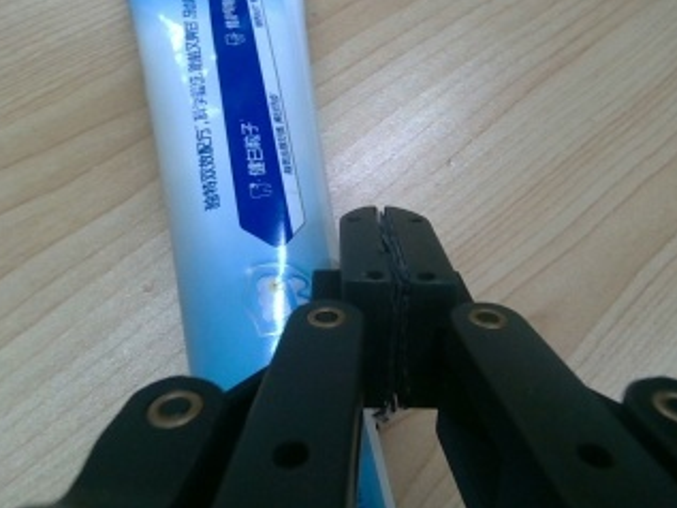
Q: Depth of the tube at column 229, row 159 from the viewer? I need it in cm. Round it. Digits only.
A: 11
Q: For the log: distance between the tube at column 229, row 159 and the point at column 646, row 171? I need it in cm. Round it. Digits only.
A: 14
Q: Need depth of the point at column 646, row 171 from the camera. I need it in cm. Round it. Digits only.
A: 15
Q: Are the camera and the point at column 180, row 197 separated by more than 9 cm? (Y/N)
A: Y
